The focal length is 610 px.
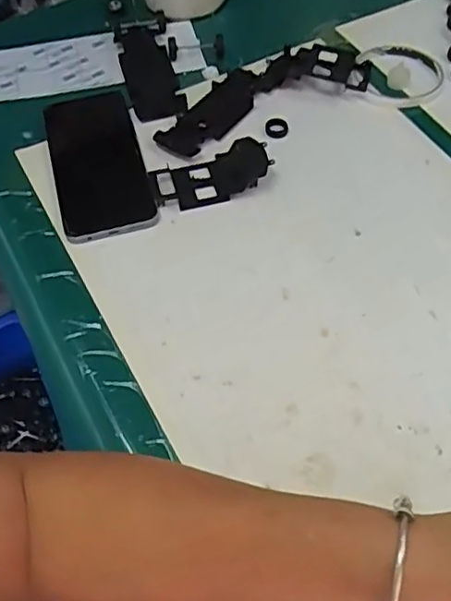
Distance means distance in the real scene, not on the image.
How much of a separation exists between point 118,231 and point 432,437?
0.907ft

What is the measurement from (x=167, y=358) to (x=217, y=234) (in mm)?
115

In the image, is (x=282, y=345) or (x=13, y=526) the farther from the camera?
(x=282, y=345)

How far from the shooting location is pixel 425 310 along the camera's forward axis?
43.3 cm

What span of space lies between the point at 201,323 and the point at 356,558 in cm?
21.2

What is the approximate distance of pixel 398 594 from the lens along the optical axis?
0.253 m

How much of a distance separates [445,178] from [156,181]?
0.241 m

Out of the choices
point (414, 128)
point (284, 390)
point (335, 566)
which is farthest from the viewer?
point (414, 128)

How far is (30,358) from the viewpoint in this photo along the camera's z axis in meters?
1.030

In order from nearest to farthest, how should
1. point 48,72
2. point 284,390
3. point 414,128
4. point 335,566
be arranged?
1. point 335,566
2. point 284,390
3. point 414,128
4. point 48,72

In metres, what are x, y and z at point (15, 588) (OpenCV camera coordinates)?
(-0.108, 0.148, 0.306)

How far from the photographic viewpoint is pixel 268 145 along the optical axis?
1.663 feet

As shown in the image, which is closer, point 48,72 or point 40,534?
point 40,534

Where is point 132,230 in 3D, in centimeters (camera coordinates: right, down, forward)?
(-7.3, -5.5, 48.4)

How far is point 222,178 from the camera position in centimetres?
50.5

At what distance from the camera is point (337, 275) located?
0.454m

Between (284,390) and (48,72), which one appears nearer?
(284,390)

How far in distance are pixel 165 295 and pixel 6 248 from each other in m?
0.136

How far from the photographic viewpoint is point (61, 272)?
1.514 feet

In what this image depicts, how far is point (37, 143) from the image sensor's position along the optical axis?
542 millimetres

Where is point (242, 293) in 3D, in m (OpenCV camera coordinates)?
(0.012, -0.005, 0.444)

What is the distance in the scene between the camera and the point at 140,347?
41.8 centimetres

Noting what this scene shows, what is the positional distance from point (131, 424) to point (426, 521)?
0.201 m
